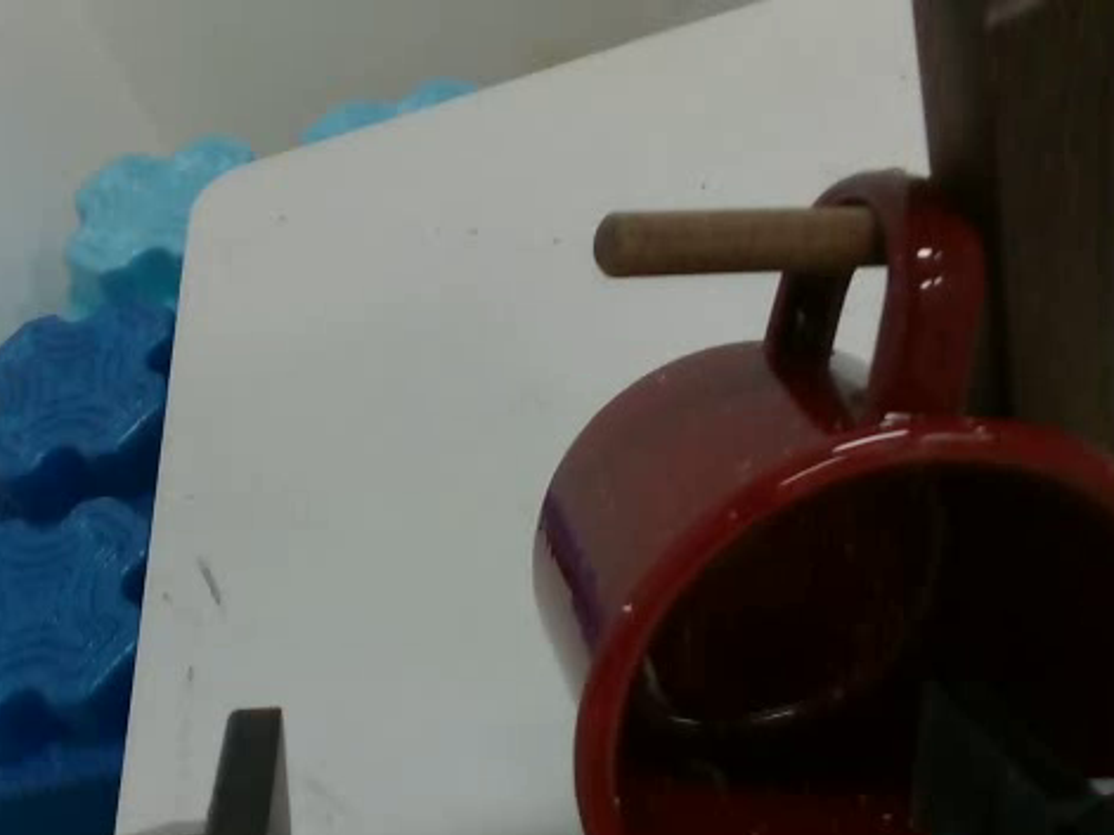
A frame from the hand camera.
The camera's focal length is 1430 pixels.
the wooden peg size along longest axis (mm) = 45
which farther the red mug vs the wooden peg = red mug
